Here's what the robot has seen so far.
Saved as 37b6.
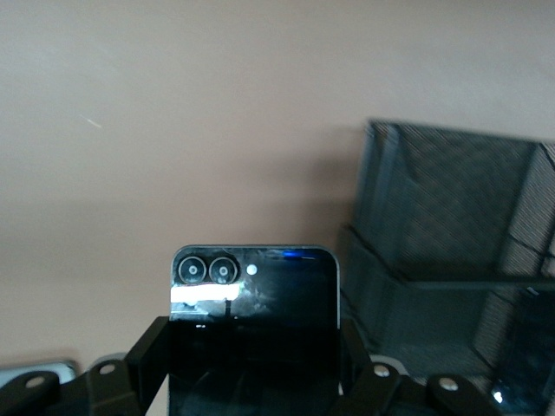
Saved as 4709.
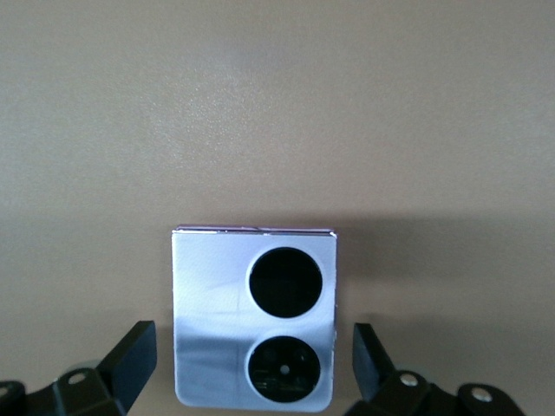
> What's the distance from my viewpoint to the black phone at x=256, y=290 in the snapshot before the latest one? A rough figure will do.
150 mm
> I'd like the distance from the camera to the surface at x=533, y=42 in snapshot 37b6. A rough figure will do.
408 mm
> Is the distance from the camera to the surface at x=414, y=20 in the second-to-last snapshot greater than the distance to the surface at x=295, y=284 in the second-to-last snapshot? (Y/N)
Y
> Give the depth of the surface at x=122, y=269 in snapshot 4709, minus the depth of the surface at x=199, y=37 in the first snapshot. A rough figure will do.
-181 mm
